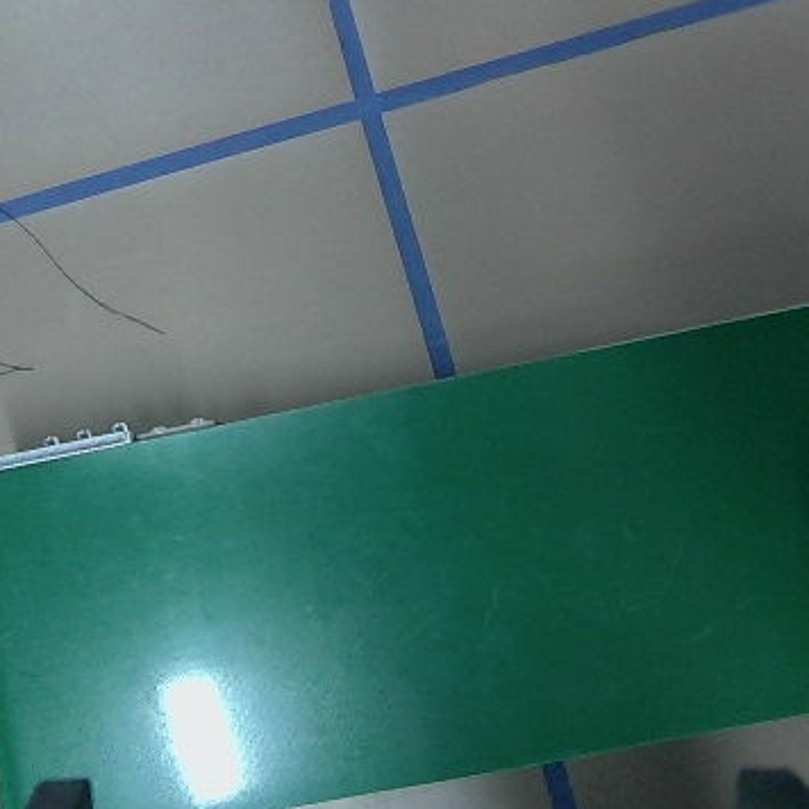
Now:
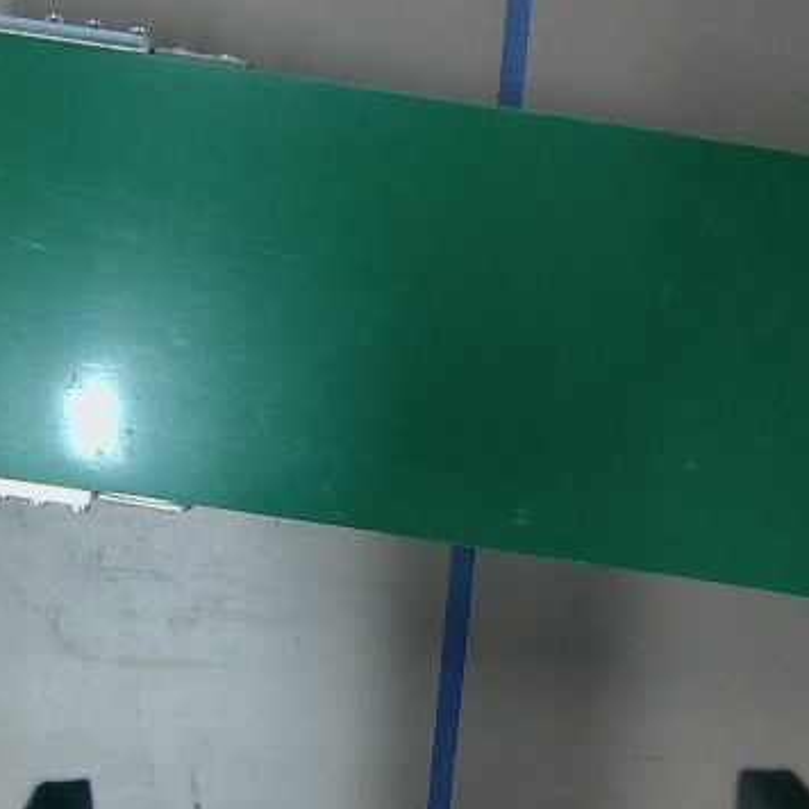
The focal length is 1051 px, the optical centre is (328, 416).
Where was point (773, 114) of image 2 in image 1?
[664, 296]
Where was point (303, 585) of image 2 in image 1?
out of view
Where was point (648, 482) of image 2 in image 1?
[680, 650]
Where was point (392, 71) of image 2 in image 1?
[337, 374]
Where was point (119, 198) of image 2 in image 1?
[147, 566]
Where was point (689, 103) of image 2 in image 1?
[590, 312]
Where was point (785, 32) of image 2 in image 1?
[645, 230]
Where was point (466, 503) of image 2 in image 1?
[529, 724]
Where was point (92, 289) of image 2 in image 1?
[148, 649]
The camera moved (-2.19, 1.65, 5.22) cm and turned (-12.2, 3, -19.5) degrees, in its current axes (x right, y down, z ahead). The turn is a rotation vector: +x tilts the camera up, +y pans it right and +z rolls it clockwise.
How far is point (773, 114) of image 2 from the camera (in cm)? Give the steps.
Match in image 1: (664, 296)
Lens distortion: small
Corrected for the turn = (664, 296) rotated by (12.2, -3, 19.5) degrees = (675, 184)
Disparity in x = 675 - 773 = -98 px
Pixels from centre = 675 - 328 = 347 px
Depth = (focal length · move right - pixels from centre · move ahead) / disparity = (1051 · (-2.19) - 347 · 5.22) / (-98) = (-2301.69 - 1811.34) / (-98) = -4113.03 / (-98) = 42.0 cm
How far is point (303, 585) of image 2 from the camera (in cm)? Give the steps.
Match in image 1: out of view, so can't triangulate
Depth ≈ 44.1 cm
